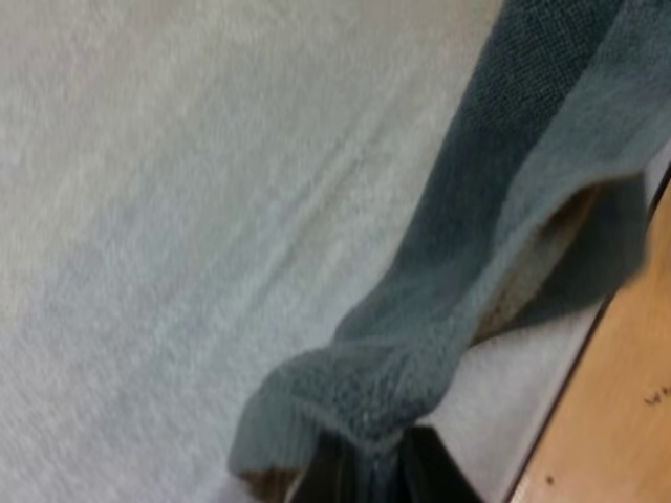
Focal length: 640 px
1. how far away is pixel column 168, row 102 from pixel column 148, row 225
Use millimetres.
103 mm
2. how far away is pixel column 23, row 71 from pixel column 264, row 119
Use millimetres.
196 mm
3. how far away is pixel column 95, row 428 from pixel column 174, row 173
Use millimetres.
183 mm
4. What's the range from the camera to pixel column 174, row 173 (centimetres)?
46.6 cm
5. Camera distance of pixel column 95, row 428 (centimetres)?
39.5 cm
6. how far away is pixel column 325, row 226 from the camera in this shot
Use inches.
17.2 in
